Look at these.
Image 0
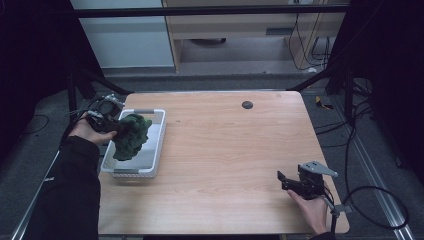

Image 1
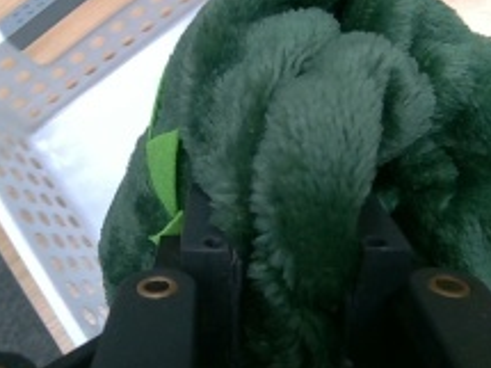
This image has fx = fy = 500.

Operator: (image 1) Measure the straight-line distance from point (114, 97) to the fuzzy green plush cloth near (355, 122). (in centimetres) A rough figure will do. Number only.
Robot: 25
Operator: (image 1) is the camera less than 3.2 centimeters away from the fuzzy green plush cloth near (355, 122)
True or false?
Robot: false
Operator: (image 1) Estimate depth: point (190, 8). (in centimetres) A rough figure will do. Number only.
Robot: 30
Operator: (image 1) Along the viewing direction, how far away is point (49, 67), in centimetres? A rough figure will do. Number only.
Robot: 26
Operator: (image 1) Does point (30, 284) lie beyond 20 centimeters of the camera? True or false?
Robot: true
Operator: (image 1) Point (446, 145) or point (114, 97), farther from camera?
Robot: point (114, 97)
